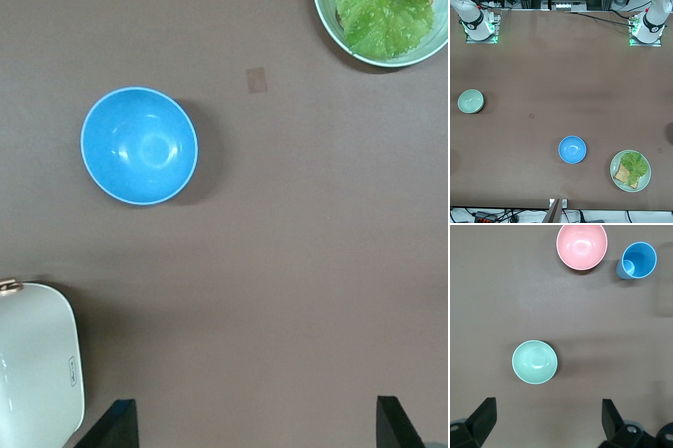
Question: My fingers vs the toaster at (10, 373): how far apart, left to right in cm?
Answer: left: 27.6 centimeters

Question: Along the approach vector, what's the offset from the TCP to the toaster at (10, 373) in cm?
Answer: approx. 24.7 centimeters

